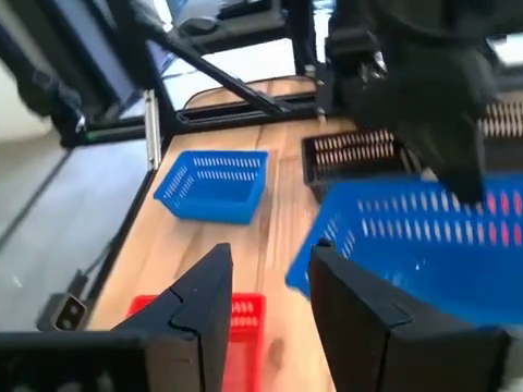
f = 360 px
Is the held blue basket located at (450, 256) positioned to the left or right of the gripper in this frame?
Going by the photo, right.
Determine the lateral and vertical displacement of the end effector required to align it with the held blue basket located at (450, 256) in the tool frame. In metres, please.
It's 0.223m to the right and 0.142m down in the gripper's frame.
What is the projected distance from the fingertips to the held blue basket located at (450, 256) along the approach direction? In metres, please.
About 0.245m, forward only.
